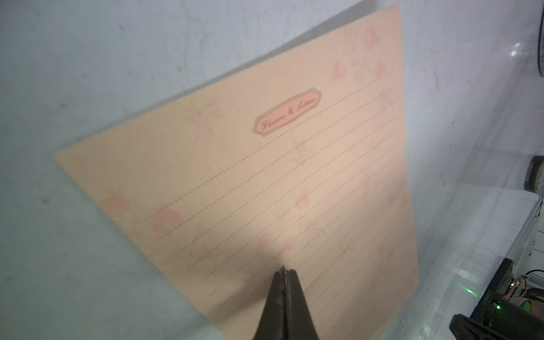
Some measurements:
Pixel (x=213, y=163) — depth?
A: 0.067 m
B: 0.278 m
C: 0.033 m
D: 0.137 m
A: 0.067 m
Calculate the distance from pixel (x=190, y=172) to pixel (x=213, y=163).
0.008 m.
How far is pixel (x=362, y=233) from me, looking through this camera?
A: 0.184 m
B: 0.120 m
B: 0.120 m
Depth check: is pixel (x=484, y=160) in front of pixel (x=369, y=133) from the camera's point of view?
A: No
B: Yes
A: No
Which is farther from the spot the photo was taken from, pixel (x=387, y=93) or pixel (x=190, y=172)?
A: pixel (x=190, y=172)
B: pixel (x=387, y=93)
B: pixel (x=387, y=93)
